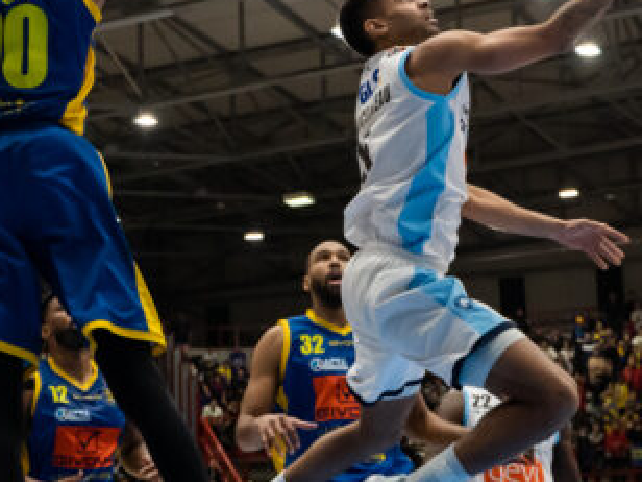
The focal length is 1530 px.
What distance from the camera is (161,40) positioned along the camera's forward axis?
2785cm

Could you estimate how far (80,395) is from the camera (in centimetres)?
658

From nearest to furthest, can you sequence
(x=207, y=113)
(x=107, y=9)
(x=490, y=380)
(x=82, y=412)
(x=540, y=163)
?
(x=490, y=380)
(x=82, y=412)
(x=107, y=9)
(x=207, y=113)
(x=540, y=163)

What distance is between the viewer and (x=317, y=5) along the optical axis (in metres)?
26.1

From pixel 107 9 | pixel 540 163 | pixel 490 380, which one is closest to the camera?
pixel 490 380

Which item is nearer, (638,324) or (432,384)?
(432,384)

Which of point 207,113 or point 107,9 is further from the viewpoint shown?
point 207,113

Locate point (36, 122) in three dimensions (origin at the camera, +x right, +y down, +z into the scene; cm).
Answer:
(-73, -30, 394)

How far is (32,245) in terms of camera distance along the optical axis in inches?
152

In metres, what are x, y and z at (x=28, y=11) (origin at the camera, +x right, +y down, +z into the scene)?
(-0.76, -0.60, 3.99)

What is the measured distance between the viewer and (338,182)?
124 ft

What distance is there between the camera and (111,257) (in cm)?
380

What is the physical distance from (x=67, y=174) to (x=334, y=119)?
96.5ft

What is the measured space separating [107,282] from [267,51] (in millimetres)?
25300

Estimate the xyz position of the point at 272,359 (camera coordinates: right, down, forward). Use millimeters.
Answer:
(-203, 495, 6449)

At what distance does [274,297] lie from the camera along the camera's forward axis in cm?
4238

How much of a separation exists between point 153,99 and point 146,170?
5.52m

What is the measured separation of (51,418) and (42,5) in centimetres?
288

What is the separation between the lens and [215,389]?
3582cm

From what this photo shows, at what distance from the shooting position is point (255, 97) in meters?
31.9

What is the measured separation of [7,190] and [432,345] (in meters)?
1.49

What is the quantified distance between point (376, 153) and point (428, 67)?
13.7 inches

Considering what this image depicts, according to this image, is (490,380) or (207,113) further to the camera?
(207,113)
